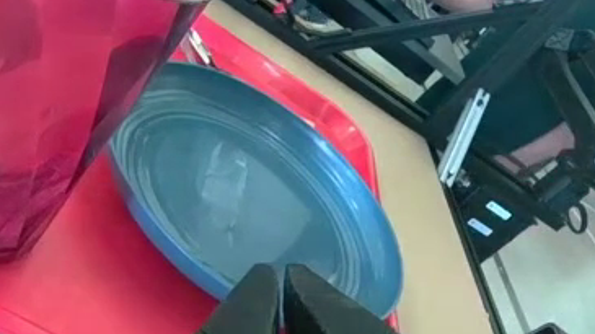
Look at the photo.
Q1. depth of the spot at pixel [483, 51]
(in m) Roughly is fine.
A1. 0.85 meters

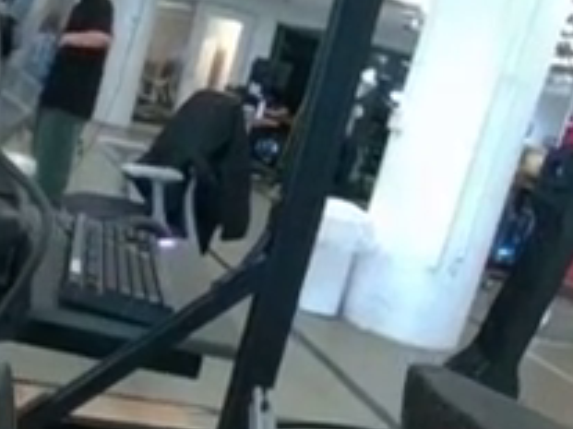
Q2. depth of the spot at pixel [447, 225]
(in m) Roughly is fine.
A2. 4.41 meters

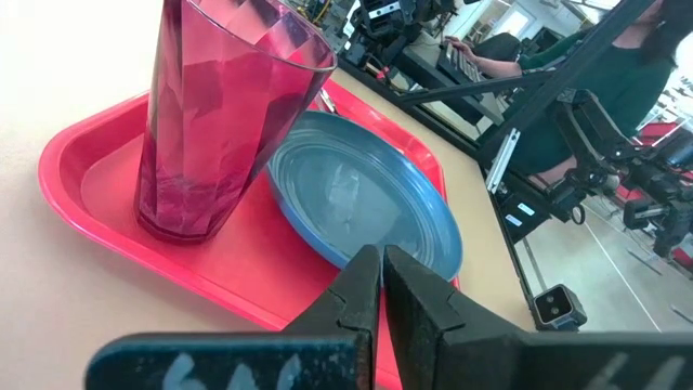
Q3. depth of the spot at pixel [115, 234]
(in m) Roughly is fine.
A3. 0.20 meters

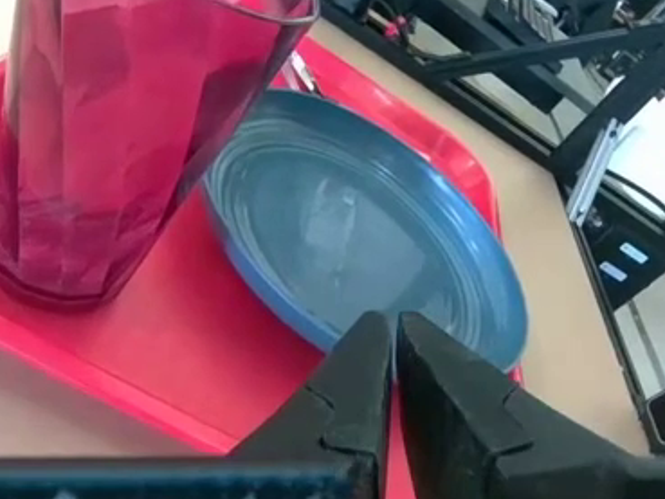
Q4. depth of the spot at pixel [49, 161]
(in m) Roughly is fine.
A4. 0.19 meters

